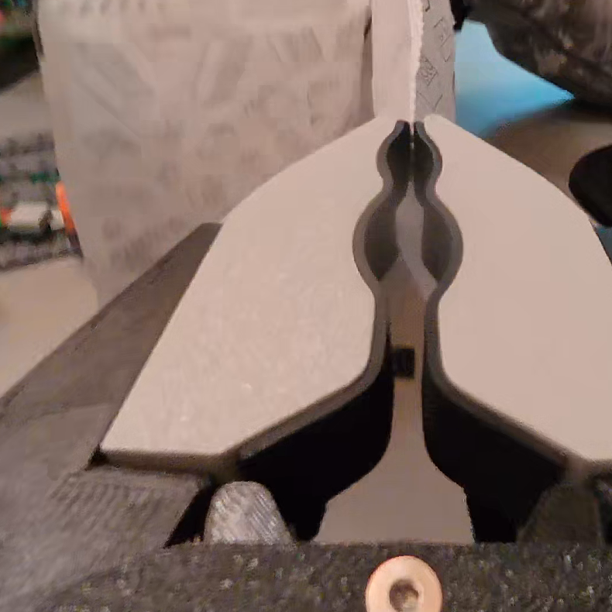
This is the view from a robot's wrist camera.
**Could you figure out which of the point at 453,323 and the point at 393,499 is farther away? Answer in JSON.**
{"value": "point at 393,499"}

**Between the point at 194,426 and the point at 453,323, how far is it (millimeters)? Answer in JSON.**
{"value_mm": 32}

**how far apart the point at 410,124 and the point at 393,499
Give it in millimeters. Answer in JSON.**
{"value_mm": 190}

